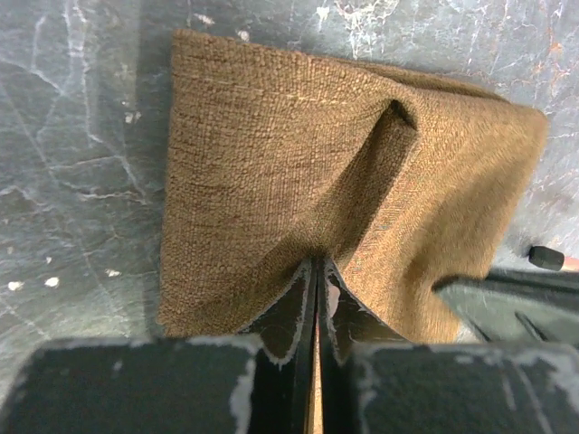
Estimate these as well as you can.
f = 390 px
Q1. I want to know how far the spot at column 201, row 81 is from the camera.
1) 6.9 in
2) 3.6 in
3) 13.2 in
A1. 2

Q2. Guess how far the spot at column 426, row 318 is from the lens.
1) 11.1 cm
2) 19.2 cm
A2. 2

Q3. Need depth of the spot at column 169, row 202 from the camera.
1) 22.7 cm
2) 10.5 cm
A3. 2

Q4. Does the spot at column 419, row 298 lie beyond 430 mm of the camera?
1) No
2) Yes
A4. 1

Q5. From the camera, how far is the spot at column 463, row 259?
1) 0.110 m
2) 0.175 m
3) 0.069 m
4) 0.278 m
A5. 2

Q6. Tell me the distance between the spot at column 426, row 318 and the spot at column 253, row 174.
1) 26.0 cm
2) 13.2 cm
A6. 2

